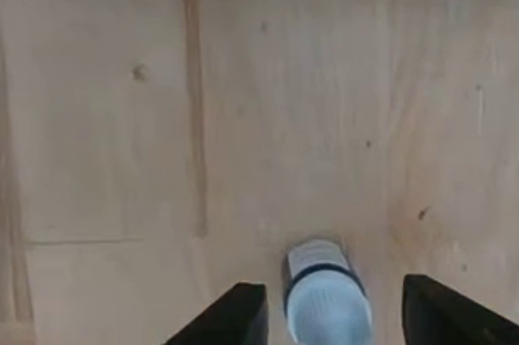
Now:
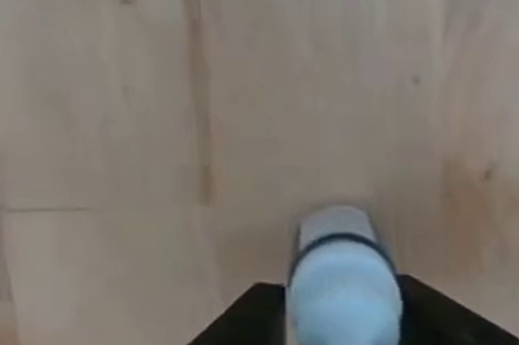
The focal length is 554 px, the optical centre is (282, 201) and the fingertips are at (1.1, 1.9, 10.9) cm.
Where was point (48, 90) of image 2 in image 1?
[72, 146]
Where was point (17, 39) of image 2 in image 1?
[47, 104]
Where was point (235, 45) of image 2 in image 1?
[228, 113]
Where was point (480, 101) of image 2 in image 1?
[416, 159]
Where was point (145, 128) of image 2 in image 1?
[152, 176]
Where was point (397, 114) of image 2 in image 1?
[354, 169]
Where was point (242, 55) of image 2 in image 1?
[234, 121]
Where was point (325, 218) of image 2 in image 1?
[308, 250]
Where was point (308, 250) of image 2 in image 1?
[299, 277]
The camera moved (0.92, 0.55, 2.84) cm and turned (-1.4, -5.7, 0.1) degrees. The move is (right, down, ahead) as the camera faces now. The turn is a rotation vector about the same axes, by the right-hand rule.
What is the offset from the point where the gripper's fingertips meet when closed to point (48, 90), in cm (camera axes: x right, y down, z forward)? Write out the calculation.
In image 1: (72, 146)
Lens distortion: small
With the camera's turn undone = (72, 146) rotated by (1.4, 5.7, -0.1) degrees = (132, 135)
Parallax in x = 132 - 48 = 84 px
Pixels from centre = 132 - 282 = -150 px
Depth = (focal length · move right - pixels from centre · move ahead) / parallax = (554 · 0.92 - (-150) · 2.84) / 84 = (509.68 - (-426)) / 84 = 935.68 / 84 = 11.1 cm
Right of the camera = (x - centre x) · depth / focal length = (48 - 282) · 11.1 / 554 = -4.7 cm
Down from the camera = (y - centre y) · depth / focal length = (90 - 201) · 11.1 / 554 = -2.2 cm
Offset = (right, down, depth) - fingertips = (-4.7, -2.2, 11.1) - (1.1, 1.9, 10.9) = (-5.8, -4.1, 0.2) cm
Between the fingers? no
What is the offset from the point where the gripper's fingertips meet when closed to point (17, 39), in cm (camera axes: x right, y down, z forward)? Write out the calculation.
In image 1: (47, 104)
Lens distortion: small
With the camera's turn undone = (47, 104) rotated by (1.4, 5.7, -0.1) degrees = (109, 94)
Parallax in x = 109 - 17 = 92 px
Pixels from centre = 109 - 282 = -173 px
Depth = (focal length · move right - pixels from centre · move ahead) / parallax = (554 · 0.92 - (-173) · 2.84) / 92 = (509.68 - (-491.32)) / 92 = 1001 / 92 = 10.9 cm
Right of the camera = (x - centre x) · depth / focal length = (17 - 282) · 10.9 / 554 = -5.2 cm
Down from the camera = (y - centre y) · depth / focal length = (39 - 201) · 10.9 / 554 = -3.2 cm
Offset = (right, down, depth) - fingertips = (-5.2, -3.2, 10.9) - (1.1, 1.9, 10.9) = (-6.3, -5.1, 0.0) cm
Between the fingers? no
